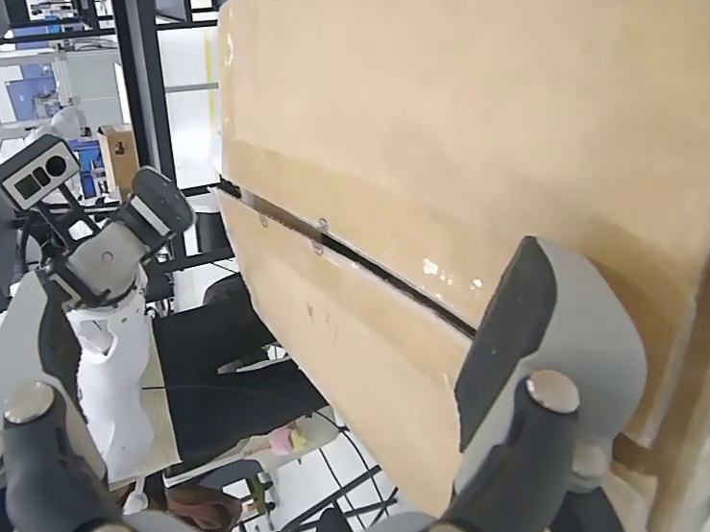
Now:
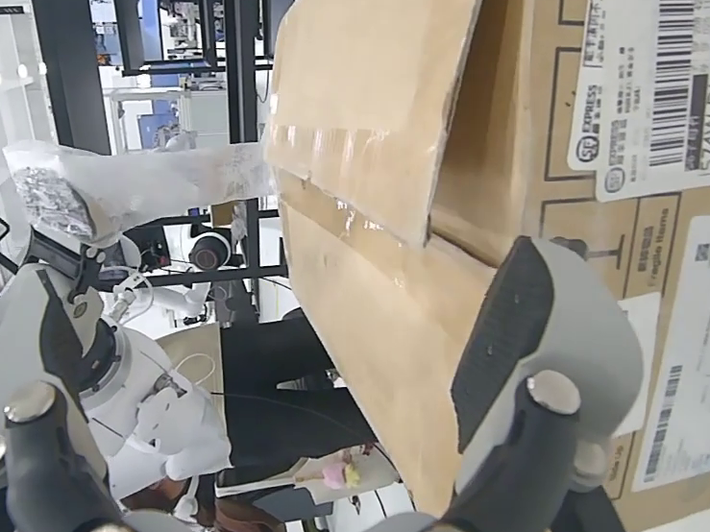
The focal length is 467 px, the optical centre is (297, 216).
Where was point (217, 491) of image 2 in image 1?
[166, 482]
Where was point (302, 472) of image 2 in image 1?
[249, 447]
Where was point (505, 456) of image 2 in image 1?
on the gripper
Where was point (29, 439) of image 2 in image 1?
on the gripper
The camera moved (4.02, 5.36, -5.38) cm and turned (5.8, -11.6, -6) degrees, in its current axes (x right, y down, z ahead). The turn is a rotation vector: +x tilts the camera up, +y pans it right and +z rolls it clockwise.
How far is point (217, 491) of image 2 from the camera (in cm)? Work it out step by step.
Match in image 1: (166, 482)
Lens distortion: small
Without the rotation = (166, 482) rotated by (-5.8, 11.6, 6) degrees = (229, 524)
Disparity in y = 524 - 491 = 33 px
Pixels from centre = 524 - 216 = 308 px
Depth = (focal length * move down - pixels from centre * move ahead) / disparity = (467 * 5.36 - 308 * (-5.38)) / 33 = (2503.12 - (-1657.04)) / 33 = 4160.16 / 33 = 126.1 cm
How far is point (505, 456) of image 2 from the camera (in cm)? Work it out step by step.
Match in image 1: it moves with the camera, so can't triangulate
Depth: about 6.9 cm
